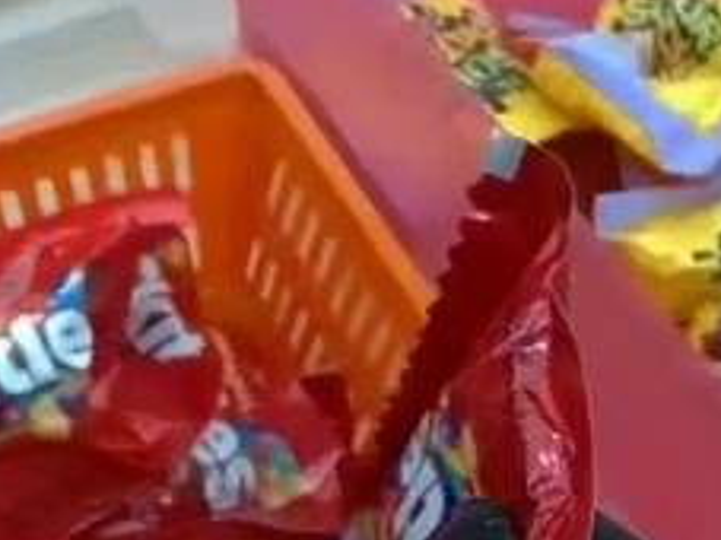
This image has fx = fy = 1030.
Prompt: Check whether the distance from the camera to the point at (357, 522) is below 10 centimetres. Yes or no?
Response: No.

